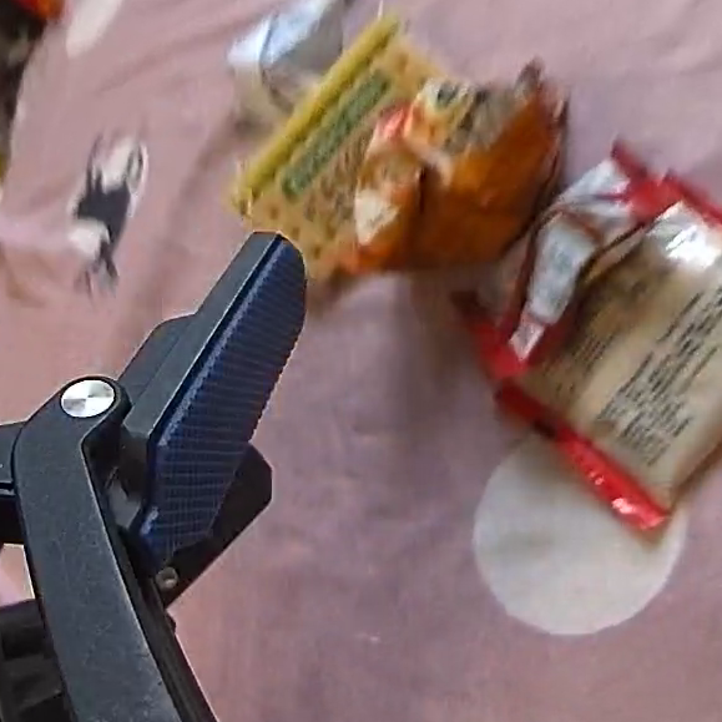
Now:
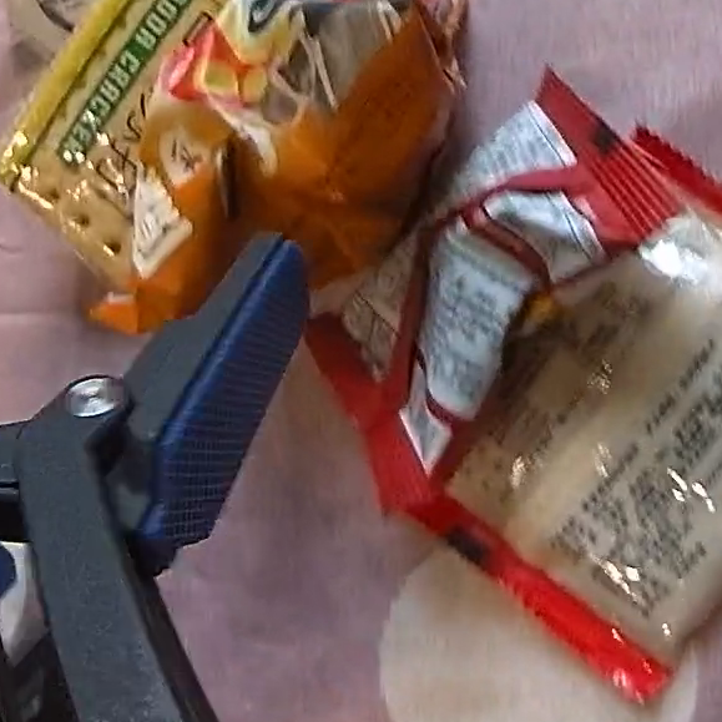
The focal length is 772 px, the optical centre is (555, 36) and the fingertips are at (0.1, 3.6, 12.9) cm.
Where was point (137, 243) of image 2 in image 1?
[358, 226]
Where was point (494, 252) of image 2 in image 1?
[575, 228]
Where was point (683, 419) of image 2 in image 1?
[681, 336]
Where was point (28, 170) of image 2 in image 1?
[255, 199]
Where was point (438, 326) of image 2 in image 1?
[539, 274]
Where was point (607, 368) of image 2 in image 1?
[639, 309]
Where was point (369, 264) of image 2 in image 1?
[499, 253]
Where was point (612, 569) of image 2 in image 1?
[632, 434]
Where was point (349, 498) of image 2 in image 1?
[471, 401]
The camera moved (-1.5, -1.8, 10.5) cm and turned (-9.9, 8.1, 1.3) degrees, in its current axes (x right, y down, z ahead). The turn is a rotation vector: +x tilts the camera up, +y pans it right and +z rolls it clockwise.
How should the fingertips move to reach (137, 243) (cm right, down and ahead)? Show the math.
Match in image 1: (358, 226)
Lens distortion: too large to triangulate
Depth by eye ≈ 12.8 cm
Right of the camera ≈ -8.0 cm
Down from the camera ≈ 4.0 cm
From the fingertips = (right, down, depth) - fingertips = (-8.0, 4.0, 12.8) - (0.1, 3.6, 12.9) = (-8.1, 0.4, -0.1) cm
Would closing now pinch that exact spot? no
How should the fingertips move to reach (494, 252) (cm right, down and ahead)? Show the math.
Match in image 1: (575, 228)
Lens distortion: small
With the camera's turn undone = (575, 228) rotated by (9.9, -8.1, -1.3) degrees = (469, 92)
Shift in y = 92 - 252 = -160 px
Pixels from centre = 92 - 36 = 56 px
Depth = (focal length · move down - pixels from centre · move ahead) / shift = (772 · (-1.8) - 56 · 10.5) / (-160) = (-1389.6 - 588) / (-160) = -1977.6 / (-160) = 12.4 cm
Right of the camera = (x - centre x) · depth / focal length = (494 - 555) · 12.4 / 772 = -1.0 cm
Down from the camera = (y - centre y) · depth / focal length = (252 - 36) · 12.4 / 772 = 3.5 cm
From the fingertips = (right, down, depth) - fingertips = (-1.0, 3.5, 12.4) - (0.1, 3.6, 12.9) = (-1.1, -0.1, -0.5) cm
Would closing now pinch that exact spot? yes
